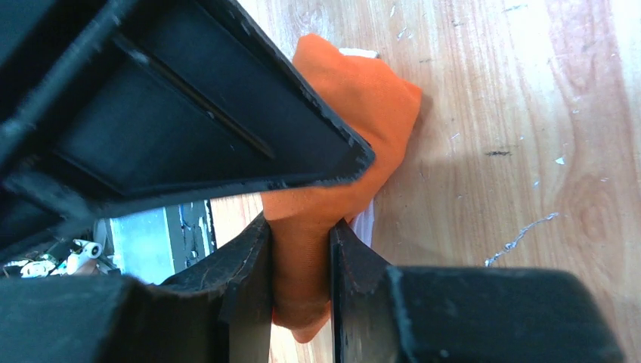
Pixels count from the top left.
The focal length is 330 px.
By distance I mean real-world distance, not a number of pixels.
| direct distance the point at (x=329, y=68)–the point at (x=39, y=147) | 0.082 meters. |
| closer: the point at (x=329, y=68) or the point at (x=422, y=233) | The point at (x=329, y=68). |
| true distance the point at (x=63, y=118) to the point at (x=422, y=233) | 0.120 meters. |
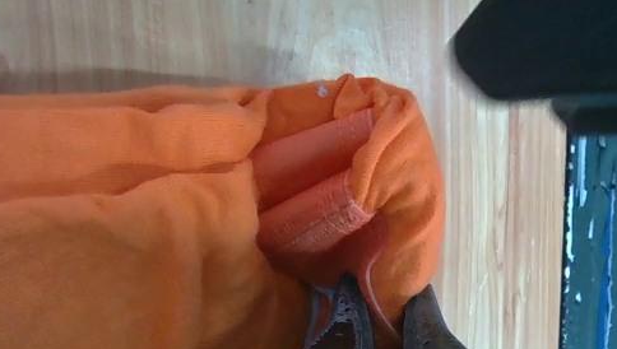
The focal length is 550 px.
| direct distance the point at (x=323, y=51)–the point at (x=391, y=215) | 0.059 meters. |
| closer: the point at (x=279, y=49) or the point at (x=391, y=215) | The point at (x=391, y=215). |
| true distance the point at (x=114, y=108) to the point at (x=576, y=101) | 0.076 meters. |
